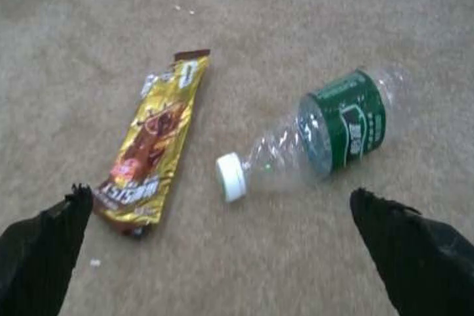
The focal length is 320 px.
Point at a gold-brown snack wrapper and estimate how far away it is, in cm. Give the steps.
Location: (155, 143)
Edges: (118, 230), (177, 52)
Span in the image = √((177 − 118)² + (230 − 52)²) = 188 px
Actual span ≈ 20.6 cm
Distance = focal length × actual span / span in the image = 320 × 20.6 / 188 = 35.1 cm
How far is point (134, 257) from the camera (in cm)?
28.6
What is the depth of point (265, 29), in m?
0.45
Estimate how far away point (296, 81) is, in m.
0.39
